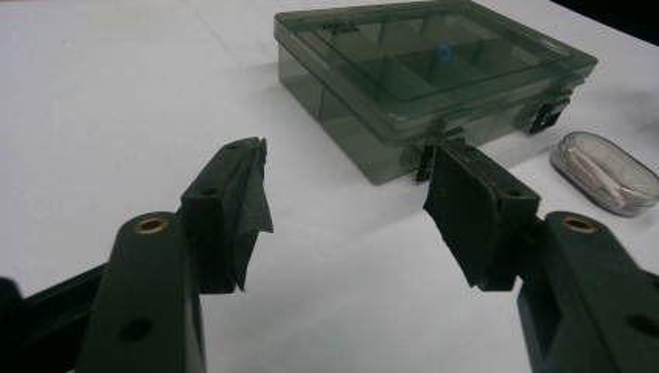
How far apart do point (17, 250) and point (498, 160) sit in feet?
0.87

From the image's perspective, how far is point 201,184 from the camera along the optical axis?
82 mm

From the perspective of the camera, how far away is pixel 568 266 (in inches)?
2.47

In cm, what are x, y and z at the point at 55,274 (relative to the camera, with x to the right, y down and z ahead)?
(-11.1, 3.5, 13.5)

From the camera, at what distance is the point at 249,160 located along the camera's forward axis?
3.93 inches

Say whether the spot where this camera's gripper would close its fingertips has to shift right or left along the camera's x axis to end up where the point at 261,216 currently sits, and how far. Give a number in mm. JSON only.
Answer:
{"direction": "left", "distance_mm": 26}

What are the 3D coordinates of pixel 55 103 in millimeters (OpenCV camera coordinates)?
(-169, -51, 205)

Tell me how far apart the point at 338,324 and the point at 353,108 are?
109 mm

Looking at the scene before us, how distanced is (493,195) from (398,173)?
11.6 cm

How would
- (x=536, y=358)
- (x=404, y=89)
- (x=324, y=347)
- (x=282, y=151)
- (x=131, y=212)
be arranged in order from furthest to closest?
(x=282, y=151) > (x=404, y=89) > (x=131, y=212) > (x=324, y=347) > (x=536, y=358)

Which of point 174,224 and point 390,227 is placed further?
point 390,227

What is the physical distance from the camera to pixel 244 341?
0.423 ft

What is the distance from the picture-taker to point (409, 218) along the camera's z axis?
7.19 inches

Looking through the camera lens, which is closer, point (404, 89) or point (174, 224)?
point (174, 224)

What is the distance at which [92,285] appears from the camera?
0.07 m

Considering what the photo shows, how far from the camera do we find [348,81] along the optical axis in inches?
7.12

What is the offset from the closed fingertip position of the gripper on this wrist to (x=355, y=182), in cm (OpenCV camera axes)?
(1.0, 0.2, 8.8)

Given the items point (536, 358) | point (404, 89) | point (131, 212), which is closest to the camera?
point (536, 358)

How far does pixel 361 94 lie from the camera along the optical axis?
0.17 meters

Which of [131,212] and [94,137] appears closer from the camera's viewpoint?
[131,212]

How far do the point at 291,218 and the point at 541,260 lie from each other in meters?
0.12

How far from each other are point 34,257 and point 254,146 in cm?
11.2

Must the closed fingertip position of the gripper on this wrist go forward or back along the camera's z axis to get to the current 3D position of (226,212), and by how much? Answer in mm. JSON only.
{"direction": "back", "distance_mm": 29}

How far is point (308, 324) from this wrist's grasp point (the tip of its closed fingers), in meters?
0.07

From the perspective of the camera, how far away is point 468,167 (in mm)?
91

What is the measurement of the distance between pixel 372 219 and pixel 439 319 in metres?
0.06

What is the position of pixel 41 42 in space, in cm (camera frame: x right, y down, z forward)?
(-21.4, -10.7, 24.8)
